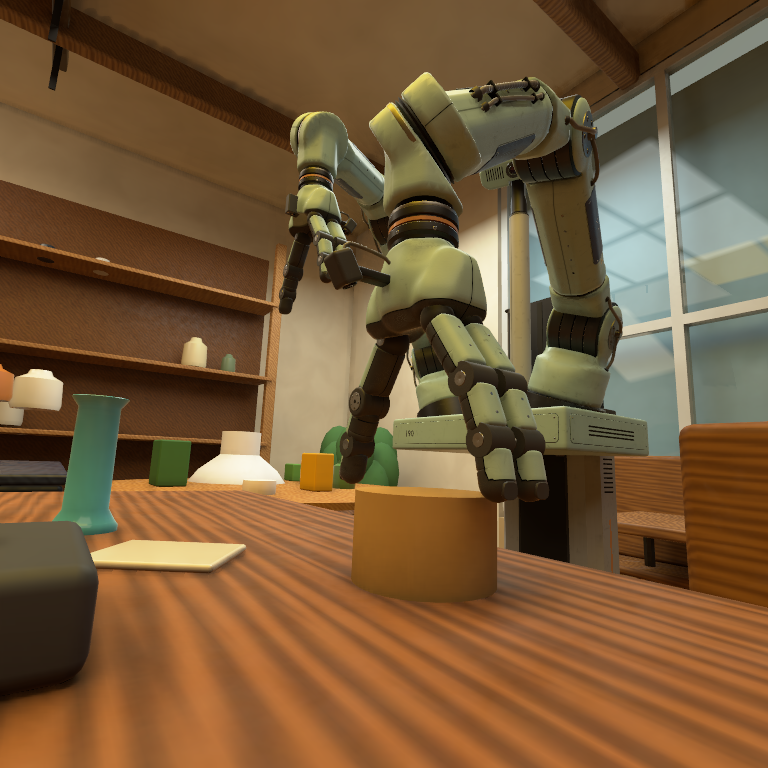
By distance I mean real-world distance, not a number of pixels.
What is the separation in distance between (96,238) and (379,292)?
3.566 meters

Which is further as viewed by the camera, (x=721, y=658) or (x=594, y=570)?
(x=594, y=570)

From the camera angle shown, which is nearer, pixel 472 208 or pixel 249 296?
pixel 472 208

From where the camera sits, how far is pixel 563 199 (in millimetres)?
678

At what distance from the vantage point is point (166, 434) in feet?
10.737

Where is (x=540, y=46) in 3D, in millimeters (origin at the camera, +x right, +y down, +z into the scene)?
(896, -1932, 2574)

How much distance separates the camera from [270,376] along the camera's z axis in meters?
3.500

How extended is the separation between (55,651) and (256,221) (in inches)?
176.38

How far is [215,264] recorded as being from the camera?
362.6 centimetres

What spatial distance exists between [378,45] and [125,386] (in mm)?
2719

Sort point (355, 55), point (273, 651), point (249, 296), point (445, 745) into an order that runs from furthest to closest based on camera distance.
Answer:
point (249, 296) > point (355, 55) > point (273, 651) > point (445, 745)

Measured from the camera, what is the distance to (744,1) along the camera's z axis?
212.5 centimetres

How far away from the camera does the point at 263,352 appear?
13.413 feet

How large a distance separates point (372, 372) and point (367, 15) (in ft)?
9.349

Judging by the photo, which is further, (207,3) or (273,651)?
(207,3)

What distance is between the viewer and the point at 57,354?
9.162 feet

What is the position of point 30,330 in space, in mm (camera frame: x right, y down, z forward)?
(-2259, -342, 2873)

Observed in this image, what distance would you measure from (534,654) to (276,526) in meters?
0.382

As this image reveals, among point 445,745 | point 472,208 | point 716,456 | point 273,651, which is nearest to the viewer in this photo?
point 445,745

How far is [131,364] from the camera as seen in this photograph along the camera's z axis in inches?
119.00

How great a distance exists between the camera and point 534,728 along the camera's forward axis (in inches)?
5.53

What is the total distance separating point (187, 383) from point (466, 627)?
3523 millimetres

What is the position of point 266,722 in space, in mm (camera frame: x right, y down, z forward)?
(-36, 104, 138)
